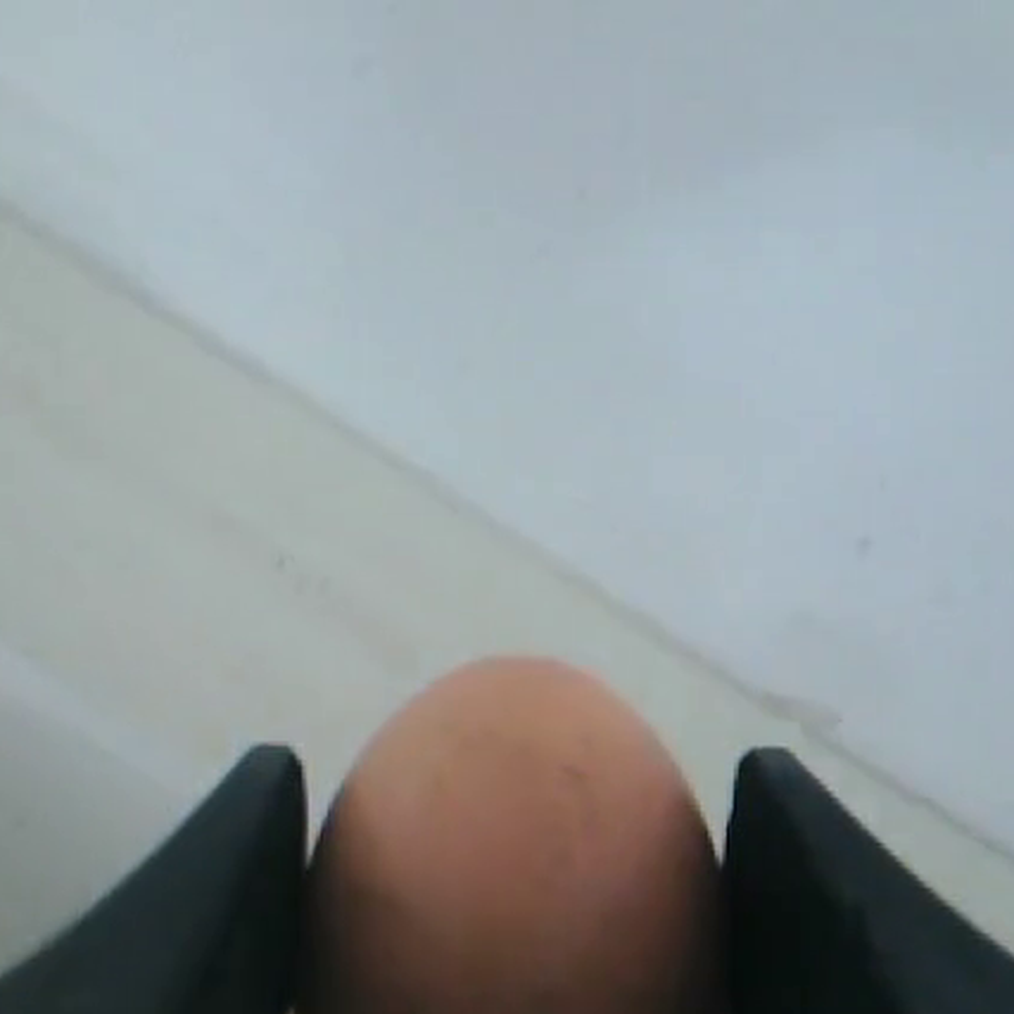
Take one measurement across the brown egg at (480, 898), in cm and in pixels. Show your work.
True size ≈ 3.7 cm
Endpoints: (307, 898), (718, 898)
Size in the image = 718 − 307 = 411 px
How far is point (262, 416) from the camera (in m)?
0.377
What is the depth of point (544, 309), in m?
0.298
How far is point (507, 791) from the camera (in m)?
0.100
